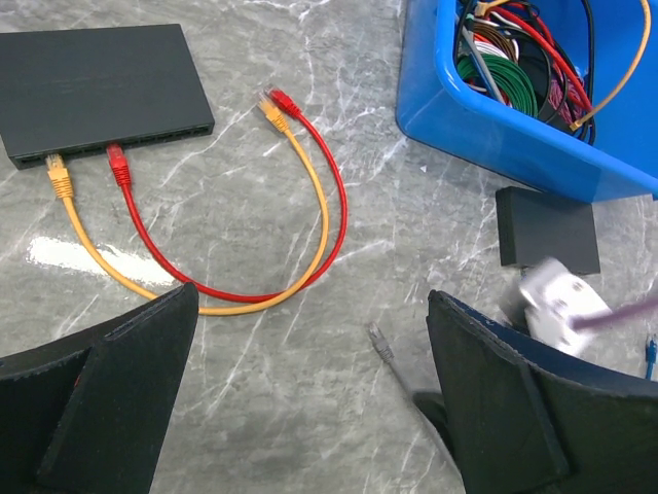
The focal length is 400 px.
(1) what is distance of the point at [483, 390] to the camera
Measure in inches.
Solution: 3.8
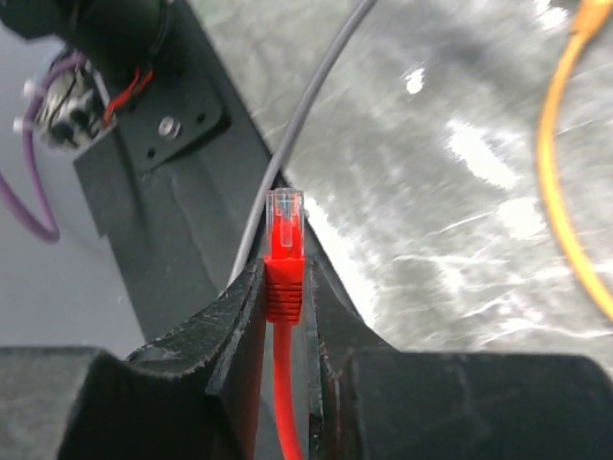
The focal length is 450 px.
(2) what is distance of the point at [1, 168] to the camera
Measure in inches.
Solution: 13.6
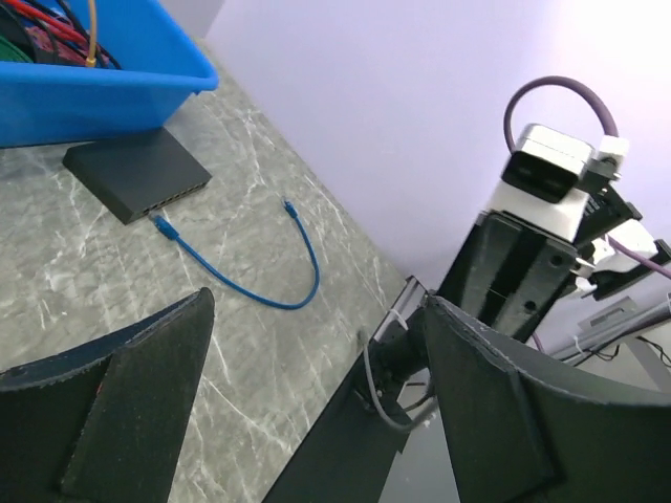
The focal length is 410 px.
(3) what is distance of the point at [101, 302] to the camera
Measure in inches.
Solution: 15.7
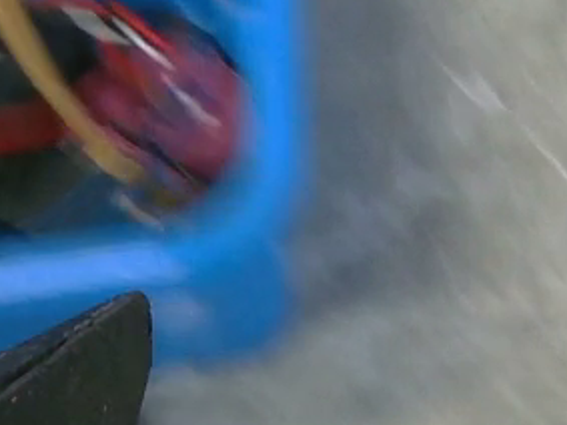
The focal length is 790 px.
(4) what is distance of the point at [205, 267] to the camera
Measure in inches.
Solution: 9.6
